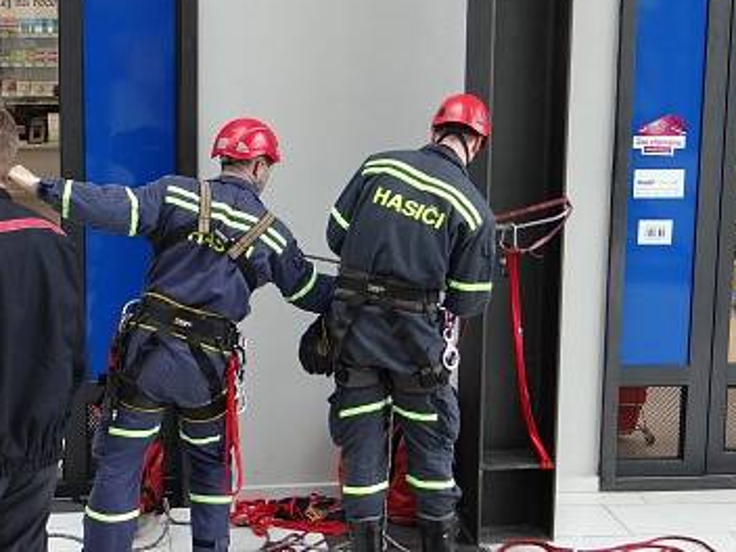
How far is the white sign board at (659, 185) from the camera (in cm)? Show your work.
Endpoints: (632, 184), (685, 184)
Real size ≈ 23.0 cm
Size in the image = 685 − 632 = 53 px
Focal length ≈ 1100 px
Depth = focal length × real size ÷ size in the image = 1100 × 23.0 ÷ 53 = 477.4 cm
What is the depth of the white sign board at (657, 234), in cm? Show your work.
Endpoints: (636, 232), (673, 232)
Real size ≈ 16.1 cm
Size in the image = 673 − 636 = 37 px
Depth = focal length × real size ÷ size in the image = 1100 × 16.1 ÷ 37 = 478.6 cm
